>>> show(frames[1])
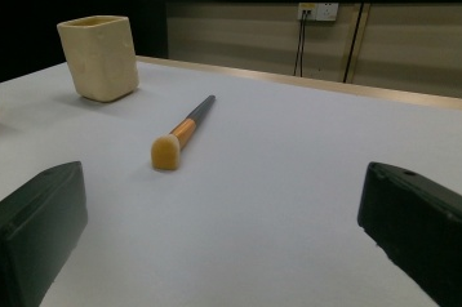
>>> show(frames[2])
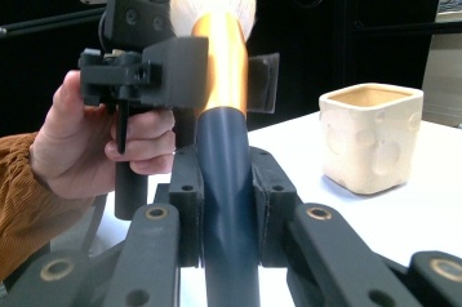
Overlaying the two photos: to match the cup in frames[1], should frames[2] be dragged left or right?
left
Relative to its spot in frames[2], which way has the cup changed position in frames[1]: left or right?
left
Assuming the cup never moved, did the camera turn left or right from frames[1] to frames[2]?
left
